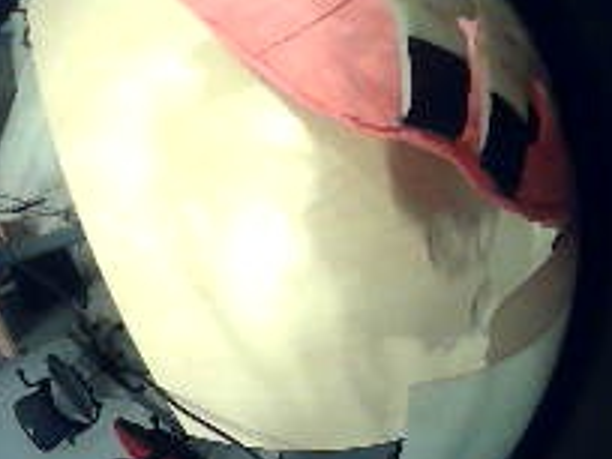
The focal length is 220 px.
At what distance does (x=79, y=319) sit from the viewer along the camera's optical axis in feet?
3.704

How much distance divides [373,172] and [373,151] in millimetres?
11

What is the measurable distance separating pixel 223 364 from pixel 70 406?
183.7cm

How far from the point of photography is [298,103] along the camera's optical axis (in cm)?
12.7

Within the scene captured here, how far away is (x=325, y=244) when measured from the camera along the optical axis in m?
0.145

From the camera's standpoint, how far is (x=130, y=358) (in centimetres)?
116.4

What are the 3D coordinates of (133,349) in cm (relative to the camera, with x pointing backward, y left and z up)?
(-114.1, 109.6, -90.5)

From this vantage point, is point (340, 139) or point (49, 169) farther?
point (49, 169)

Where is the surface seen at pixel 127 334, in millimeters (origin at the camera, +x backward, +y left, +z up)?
(-1109, 1119, -773)

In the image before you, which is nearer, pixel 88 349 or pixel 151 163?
pixel 151 163

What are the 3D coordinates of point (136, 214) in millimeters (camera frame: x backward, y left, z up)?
(-146, 133, 13)

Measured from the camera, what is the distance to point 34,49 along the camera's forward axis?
0.302ft

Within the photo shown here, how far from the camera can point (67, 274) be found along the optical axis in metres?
0.961

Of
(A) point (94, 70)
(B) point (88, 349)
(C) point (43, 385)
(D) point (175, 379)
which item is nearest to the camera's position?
(A) point (94, 70)

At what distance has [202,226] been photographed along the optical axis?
146 mm

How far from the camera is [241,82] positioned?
12.4cm

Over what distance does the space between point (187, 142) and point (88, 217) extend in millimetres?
143

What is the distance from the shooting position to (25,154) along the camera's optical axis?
0.792 meters

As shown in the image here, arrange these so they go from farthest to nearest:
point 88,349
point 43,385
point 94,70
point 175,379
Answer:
point 88,349 > point 43,385 > point 175,379 > point 94,70

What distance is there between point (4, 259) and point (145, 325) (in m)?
0.840

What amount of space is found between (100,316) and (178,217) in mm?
1779

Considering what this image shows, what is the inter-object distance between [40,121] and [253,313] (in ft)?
6.896
